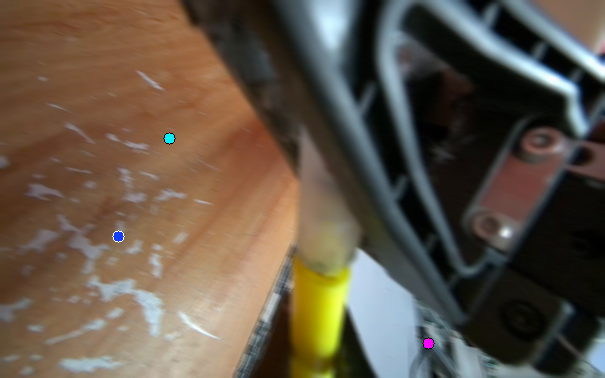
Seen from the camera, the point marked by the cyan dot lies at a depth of 26 cm.
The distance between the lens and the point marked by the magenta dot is 60 cm.
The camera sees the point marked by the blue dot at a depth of 20 cm.
